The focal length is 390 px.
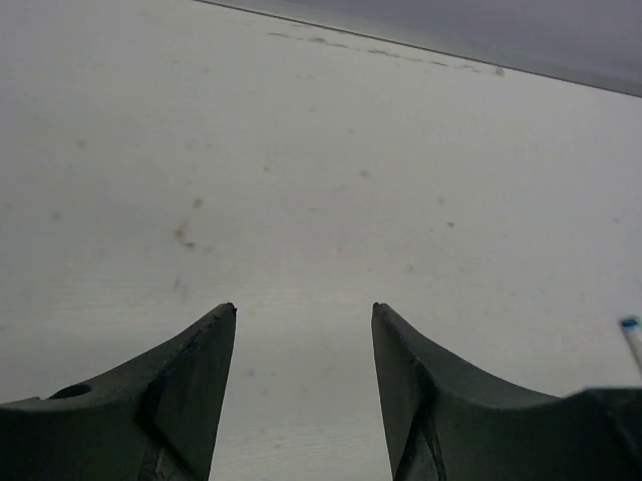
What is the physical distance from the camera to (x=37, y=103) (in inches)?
12.47

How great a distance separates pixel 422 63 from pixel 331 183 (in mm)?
192

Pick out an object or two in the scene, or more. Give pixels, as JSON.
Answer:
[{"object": "blue-tipped pen", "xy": [630, 331]}]

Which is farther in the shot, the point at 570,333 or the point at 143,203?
the point at 570,333

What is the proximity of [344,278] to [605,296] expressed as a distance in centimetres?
32.8

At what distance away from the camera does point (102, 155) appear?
1.064 feet

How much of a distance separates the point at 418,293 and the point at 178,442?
325mm

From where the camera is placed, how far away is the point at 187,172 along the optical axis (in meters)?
0.342

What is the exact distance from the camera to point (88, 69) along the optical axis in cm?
33.4

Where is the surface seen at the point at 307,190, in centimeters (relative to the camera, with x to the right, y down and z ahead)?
(-1.9, -5.0, 37.2)

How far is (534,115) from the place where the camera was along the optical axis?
481 millimetres

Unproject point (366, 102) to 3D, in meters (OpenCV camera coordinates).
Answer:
(0.041, -0.149, 0.411)

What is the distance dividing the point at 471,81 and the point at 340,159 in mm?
206

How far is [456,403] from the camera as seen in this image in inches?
2.41

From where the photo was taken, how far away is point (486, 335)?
0.400 meters

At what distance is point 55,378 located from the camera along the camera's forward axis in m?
0.285

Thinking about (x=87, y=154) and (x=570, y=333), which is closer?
(x=87, y=154)

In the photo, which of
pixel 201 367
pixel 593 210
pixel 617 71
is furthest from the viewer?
pixel 617 71
